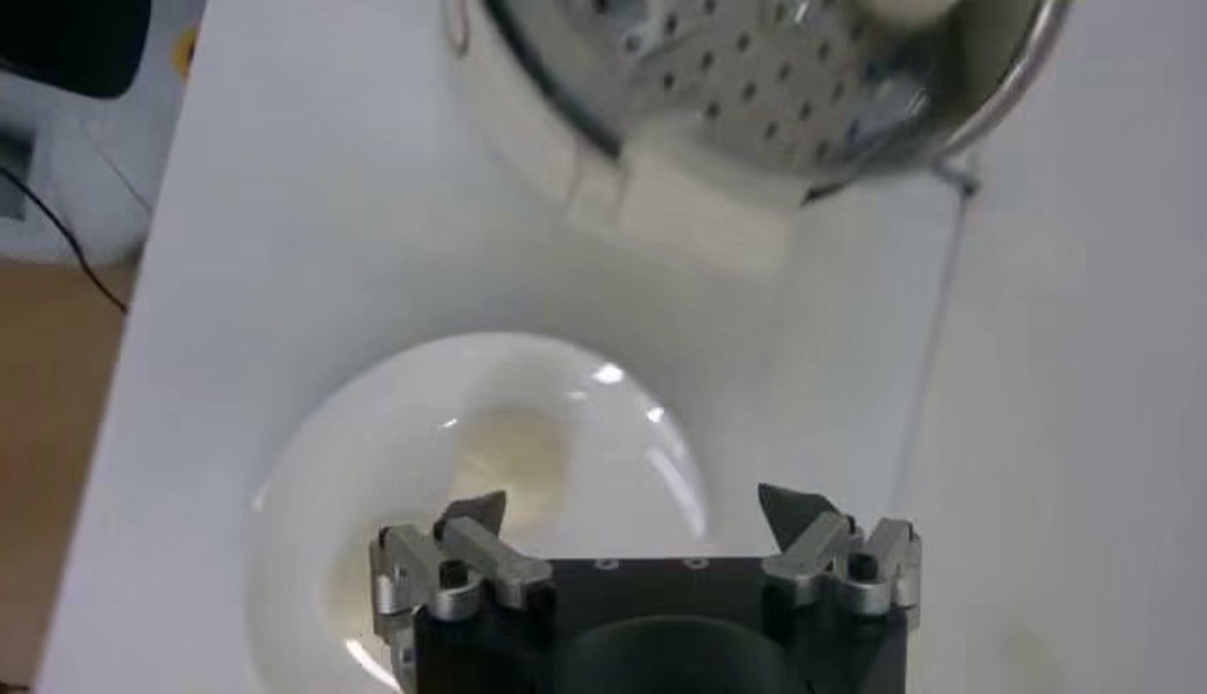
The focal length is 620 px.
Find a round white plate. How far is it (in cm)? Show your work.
Position in the image: (359, 472)
Opposite edges: (248, 587), (658, 406)
Span in the image = sqrt((658 - 248)^2 + (587 - 406)^2) = 448 px
Real span ≈ 28.9 cm
Depth = focal length * real span / span in the image = 620 * 28.9 / 448 = 40.0 cm
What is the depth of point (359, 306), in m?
0.404
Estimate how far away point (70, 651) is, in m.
0.365
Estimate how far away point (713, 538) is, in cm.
50.3
